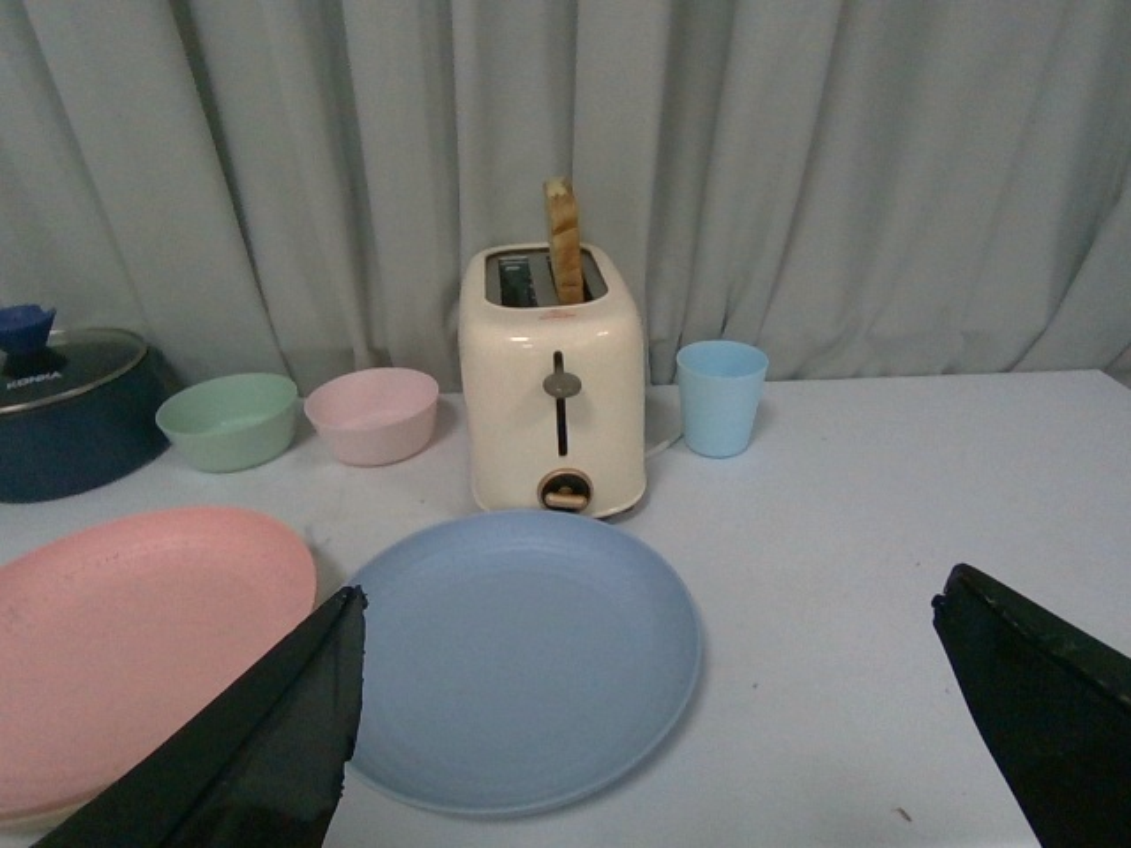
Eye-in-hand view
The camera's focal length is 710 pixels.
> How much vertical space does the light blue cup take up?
approx. 83 mm
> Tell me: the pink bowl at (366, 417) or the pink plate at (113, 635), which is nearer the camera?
the pink plate
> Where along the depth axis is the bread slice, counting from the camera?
approx. 507 mm
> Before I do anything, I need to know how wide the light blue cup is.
approx. 66 mm
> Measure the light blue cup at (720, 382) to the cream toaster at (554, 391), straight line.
approx. 186 mm
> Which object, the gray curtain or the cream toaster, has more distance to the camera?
the gray curtain
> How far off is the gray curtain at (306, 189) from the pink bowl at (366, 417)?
approx. 212 mm
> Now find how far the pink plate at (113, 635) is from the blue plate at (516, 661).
approx. 263 mm
